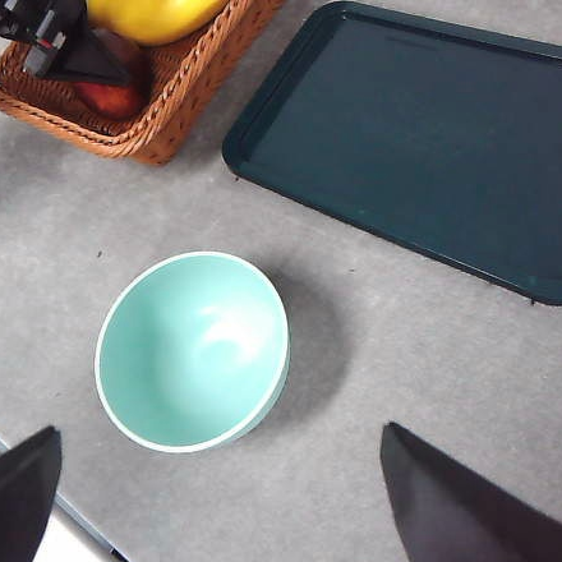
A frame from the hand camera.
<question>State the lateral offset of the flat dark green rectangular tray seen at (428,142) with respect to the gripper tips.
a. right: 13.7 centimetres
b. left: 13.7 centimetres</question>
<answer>a. right: 13.7 centimetres</answer>
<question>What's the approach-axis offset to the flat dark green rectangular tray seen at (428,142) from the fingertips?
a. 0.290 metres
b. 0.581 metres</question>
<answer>a. 0.290 metres</answer>
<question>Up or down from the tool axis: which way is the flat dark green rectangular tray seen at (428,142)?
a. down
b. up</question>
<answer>b. up</answer>
